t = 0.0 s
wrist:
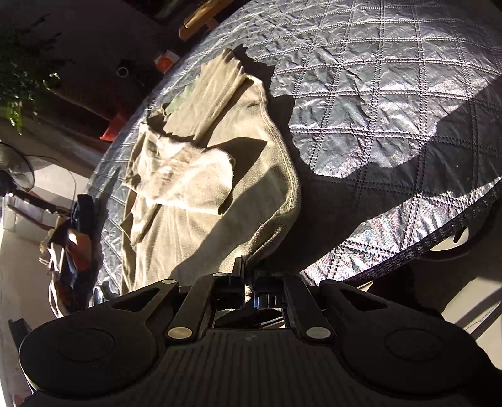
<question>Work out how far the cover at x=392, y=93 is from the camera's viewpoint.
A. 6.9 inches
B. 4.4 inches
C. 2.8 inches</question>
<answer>A</answer>
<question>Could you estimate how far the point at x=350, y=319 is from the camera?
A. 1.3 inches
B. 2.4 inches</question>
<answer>B</answer>
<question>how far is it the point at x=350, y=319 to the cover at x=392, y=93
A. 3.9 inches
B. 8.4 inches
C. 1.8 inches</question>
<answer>B</answer>
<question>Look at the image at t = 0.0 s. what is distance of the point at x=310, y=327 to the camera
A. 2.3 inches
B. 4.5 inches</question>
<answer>A</answer>
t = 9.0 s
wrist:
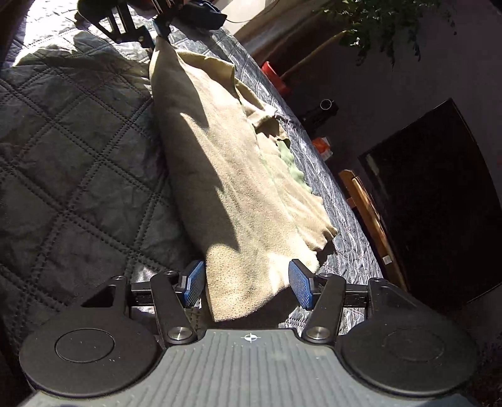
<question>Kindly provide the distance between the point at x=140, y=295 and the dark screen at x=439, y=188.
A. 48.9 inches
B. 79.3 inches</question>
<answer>A</answer>
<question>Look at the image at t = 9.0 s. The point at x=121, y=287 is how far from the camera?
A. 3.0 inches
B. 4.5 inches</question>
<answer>A</answer>
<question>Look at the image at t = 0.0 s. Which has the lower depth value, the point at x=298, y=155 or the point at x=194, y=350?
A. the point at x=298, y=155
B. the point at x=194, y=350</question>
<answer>B</answer>
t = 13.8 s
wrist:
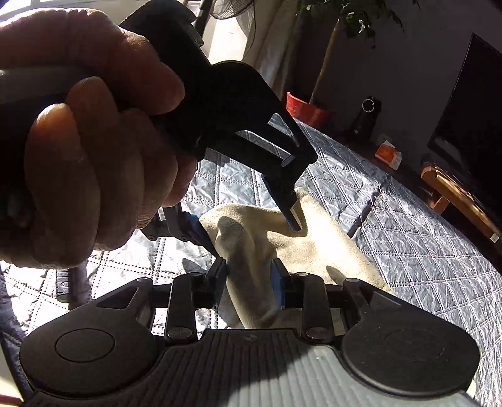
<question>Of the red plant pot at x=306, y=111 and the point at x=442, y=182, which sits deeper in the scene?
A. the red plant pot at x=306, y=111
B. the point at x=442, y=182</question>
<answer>A</answer>
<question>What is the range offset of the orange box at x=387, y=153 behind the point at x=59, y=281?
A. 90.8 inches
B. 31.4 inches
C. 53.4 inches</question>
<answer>B</answer>
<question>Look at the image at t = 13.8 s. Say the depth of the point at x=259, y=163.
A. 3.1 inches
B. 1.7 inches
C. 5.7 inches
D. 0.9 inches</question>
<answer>C</answer>
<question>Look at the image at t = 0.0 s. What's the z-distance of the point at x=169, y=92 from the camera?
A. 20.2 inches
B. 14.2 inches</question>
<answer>A</answer>
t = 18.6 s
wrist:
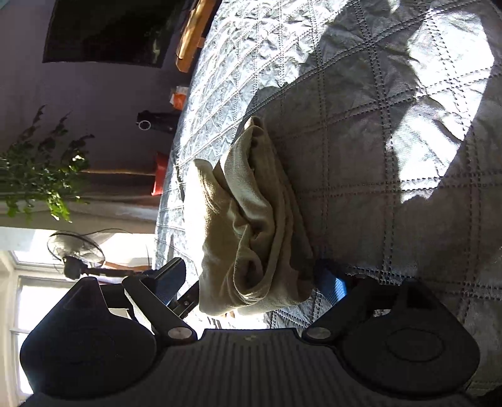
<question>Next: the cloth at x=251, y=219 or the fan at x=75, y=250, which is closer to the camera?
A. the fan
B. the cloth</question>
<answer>B</answer>
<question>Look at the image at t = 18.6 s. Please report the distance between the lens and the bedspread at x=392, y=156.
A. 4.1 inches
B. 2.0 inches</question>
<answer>A</answer>
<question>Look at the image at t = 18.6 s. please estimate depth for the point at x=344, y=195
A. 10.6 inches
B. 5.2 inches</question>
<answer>B</answer>
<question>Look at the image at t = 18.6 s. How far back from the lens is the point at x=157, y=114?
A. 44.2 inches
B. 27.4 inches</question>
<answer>A</answer>
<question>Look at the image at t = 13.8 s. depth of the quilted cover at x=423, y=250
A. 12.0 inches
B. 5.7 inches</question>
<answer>A</answer>
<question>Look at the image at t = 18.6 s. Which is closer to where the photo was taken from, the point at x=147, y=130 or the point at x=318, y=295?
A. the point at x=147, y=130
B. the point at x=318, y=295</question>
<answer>B</answer>
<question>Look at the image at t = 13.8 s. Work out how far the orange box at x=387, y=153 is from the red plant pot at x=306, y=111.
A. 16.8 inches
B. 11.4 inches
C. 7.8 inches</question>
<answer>A</answer>
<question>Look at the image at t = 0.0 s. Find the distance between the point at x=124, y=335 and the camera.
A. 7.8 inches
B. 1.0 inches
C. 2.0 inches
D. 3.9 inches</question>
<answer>C</answer>
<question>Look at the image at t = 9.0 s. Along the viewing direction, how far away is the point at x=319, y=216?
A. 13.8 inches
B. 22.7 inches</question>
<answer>A</answer>
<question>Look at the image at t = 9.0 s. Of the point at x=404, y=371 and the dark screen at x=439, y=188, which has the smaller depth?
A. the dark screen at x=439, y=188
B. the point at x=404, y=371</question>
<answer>B</answer>
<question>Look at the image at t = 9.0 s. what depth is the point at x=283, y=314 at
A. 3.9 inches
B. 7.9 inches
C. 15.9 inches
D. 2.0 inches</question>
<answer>B</answer>
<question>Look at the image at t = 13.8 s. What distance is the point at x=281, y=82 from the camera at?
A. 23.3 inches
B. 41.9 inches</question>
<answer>B</answer>
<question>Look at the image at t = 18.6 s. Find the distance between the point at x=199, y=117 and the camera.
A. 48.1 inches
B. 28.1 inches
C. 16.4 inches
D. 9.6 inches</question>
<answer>C</answer>
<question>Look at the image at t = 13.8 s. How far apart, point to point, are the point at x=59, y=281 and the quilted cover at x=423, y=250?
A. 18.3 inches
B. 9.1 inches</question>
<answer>A</answer>
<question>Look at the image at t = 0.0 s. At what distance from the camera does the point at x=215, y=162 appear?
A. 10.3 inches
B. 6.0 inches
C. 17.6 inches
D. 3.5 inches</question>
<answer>A</answer>
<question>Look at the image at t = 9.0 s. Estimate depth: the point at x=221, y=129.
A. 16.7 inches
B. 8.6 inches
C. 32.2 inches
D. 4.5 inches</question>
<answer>B</answer>
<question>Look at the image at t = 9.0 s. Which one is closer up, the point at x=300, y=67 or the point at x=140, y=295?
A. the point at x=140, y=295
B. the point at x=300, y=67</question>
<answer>A</answer>
